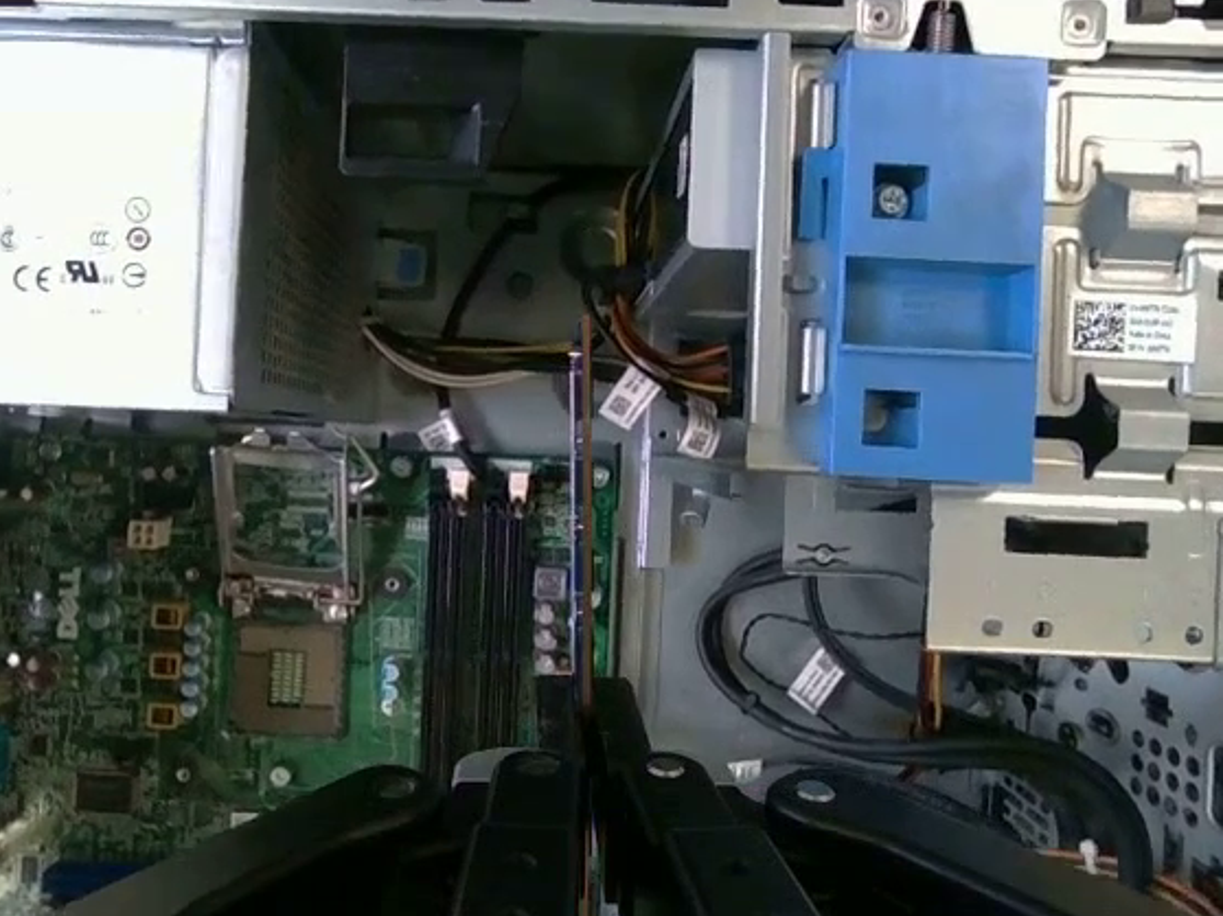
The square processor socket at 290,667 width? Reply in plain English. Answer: About 42mm across.
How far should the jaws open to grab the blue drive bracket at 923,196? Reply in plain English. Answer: Approximately 43mm.
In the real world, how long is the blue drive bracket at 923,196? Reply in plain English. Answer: I'd guess 81mm.
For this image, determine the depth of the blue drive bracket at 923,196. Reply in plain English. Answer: Roughly 166mm from the viewpoint.
